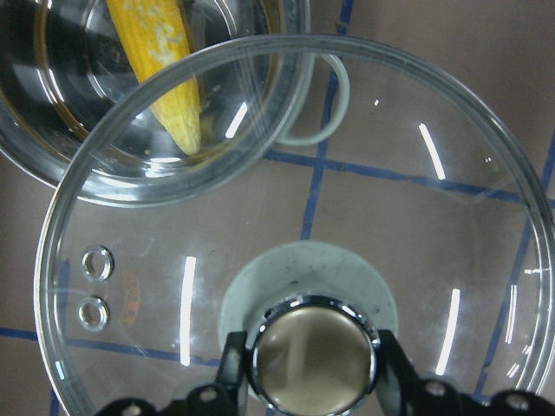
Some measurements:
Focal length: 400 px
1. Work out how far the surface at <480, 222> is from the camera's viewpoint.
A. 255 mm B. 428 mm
B
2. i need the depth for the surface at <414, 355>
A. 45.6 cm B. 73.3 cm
A
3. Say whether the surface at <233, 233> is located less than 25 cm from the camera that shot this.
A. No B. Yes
A
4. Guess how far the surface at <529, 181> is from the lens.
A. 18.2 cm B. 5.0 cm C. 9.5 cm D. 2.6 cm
A
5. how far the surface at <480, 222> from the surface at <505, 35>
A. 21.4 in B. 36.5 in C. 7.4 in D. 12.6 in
C
